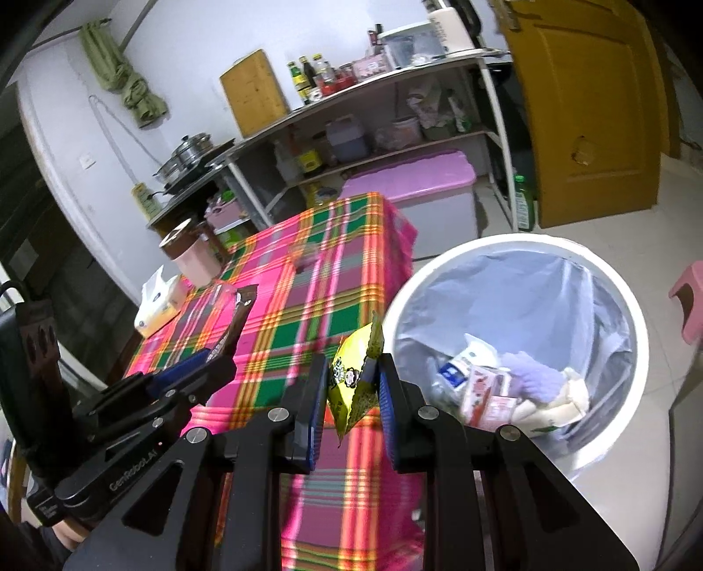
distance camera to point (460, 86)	84.1 cm
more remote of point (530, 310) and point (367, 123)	point (367, 123)
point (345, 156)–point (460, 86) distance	63.9 cm
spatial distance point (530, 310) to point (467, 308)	8.0 cm
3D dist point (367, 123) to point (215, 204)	81.5 cm
